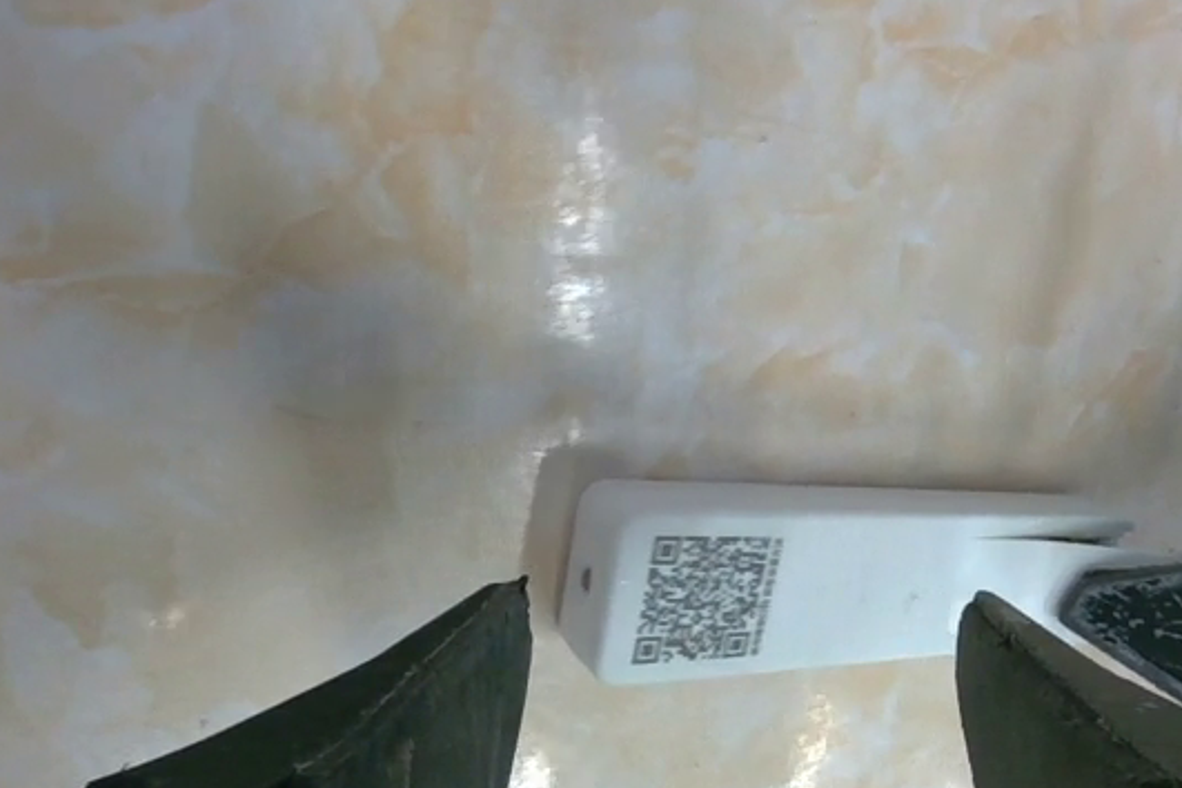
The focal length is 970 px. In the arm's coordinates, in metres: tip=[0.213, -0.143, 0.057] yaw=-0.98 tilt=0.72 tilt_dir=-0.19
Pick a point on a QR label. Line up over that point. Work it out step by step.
QR label: at (708, 570)
Spot straight below the gripper: (653, 551)
Gap right in the picture ~ 0.011 m
Gap up in the picture ~ -0.006 m
Picture right, in the arm's axes = (cos(yaw), sin(yaw)) = (cos(-0.98), sin(-0.98)) = (0.557, -0.830)
Picture up, in the arm's axes = (-sin(yaw), cos(yaw)) = (0.830, 0.557)
Move = gap right * picture right + gap up * picture up = 0.011 * (0.557, -0.830) + (-0.006) * (0.830, 0.557) = (0.001, -0.012) m
Goal = tip + move = (0.213, -0.143) + (0.001, -0.012) = (0.214, -0.155) m
Length of the move = sqrt(0.001**2 + (-0.012)**2) = 0.012 m
Lined up before the move (within 0.02 m)? 0.012 < 0.02, so yes
